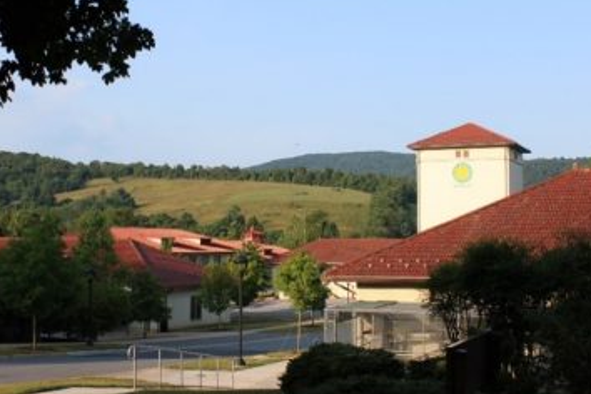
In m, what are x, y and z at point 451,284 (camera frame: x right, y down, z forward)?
(2.74, 1.54, 19.48)

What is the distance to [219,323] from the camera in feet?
262

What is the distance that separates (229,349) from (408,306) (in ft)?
68.8

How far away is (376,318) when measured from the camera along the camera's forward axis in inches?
1254

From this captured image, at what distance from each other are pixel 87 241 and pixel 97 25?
154 ft

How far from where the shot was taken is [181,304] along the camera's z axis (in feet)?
247

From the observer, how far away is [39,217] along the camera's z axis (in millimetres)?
47081

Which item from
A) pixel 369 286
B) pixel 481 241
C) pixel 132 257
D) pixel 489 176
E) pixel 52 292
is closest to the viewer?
pixel 481 241

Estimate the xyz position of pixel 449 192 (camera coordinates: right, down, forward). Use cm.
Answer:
(791, -23, 5655)

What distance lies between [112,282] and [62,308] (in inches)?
293

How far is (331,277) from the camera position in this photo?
31.3 meters

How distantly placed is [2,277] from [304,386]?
3522cm

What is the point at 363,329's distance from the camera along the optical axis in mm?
31936

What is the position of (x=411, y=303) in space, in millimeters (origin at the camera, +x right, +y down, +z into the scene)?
(3176, 2910, 30307)

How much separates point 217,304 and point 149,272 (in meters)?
9.80

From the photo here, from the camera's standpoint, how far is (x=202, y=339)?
2264 inches

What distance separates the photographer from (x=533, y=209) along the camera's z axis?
105 ft

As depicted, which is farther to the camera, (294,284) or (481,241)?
(294,284)

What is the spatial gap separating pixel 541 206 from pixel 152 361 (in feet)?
51.2

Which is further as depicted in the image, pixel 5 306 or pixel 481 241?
pixel 5 306

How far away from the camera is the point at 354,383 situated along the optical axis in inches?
369

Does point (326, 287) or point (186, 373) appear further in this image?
point (326, 287)

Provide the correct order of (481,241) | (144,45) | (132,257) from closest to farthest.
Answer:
(144,45) → (481,241) → (132,257)
